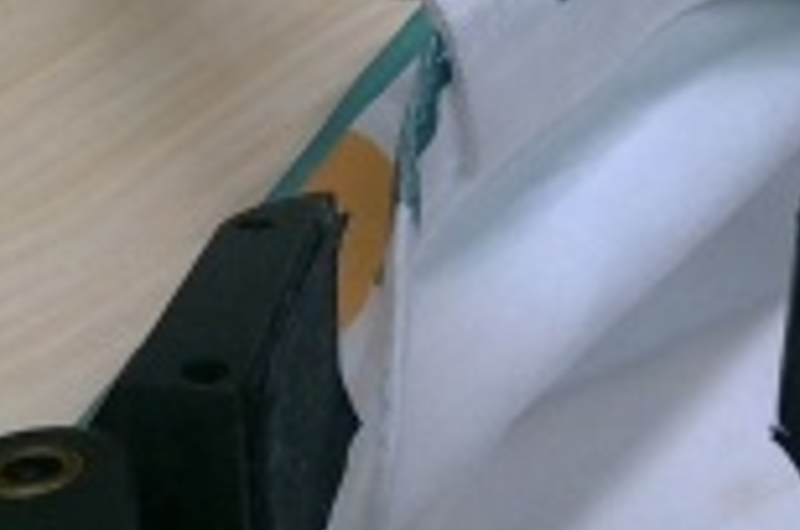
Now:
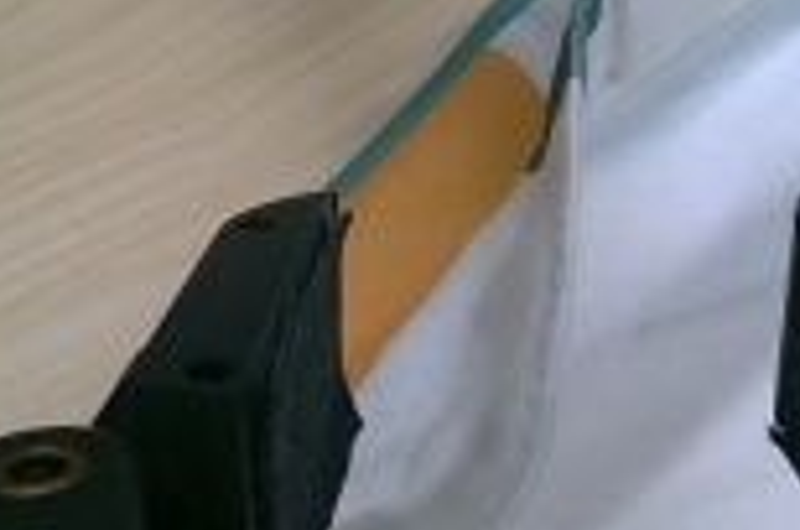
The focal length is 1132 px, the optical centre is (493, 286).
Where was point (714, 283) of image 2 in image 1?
[597, 354]
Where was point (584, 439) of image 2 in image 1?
[469, 529]
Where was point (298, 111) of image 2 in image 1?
[163, 201]
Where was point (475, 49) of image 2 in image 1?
[338, 130]
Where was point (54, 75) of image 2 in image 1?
out of view
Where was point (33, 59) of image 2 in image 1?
out of view
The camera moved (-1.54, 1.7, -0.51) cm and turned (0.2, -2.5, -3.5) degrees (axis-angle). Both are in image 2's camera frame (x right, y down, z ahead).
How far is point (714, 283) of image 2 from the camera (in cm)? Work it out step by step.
Match in image 1: (597, 354)
Lens distortion: small
Corrected for the turn = (597, 354) rotated by (-0.2, 2.5, 3.5) degrees = (643, 366)
Shift in y = 366 - 283 = 83 px
Pixels from centre = 366 - 286 = 80 px
Depth = (focal length * move down - pixels from centre * move ahead) / shift = (1132 * 1.7 - 80 * (-0.51)) / 83 = (1924.4 - (-40.8)) / 83 = 1965.2 / 83 = 23.7 cm
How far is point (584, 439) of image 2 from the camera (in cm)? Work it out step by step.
Match in image 1: (469, 529)
Lens distortion: small
Corrected for the turn = (469, 529) rotated by (-0.2, 2.5, 3.5) degrees = (503, 533)
Shift in y = 533 - 439 = 94 px
Pixels from centre = 533 - 286 = 247 px
Depth = (focal length * move down - pixels from centre * move ahead) / shift = (1132 * 1.7 - 247 * (-0.51)) / 94 = (1924.4 - (-125.97)) / 94 = 2050.37 / 94 = 21.8 cm
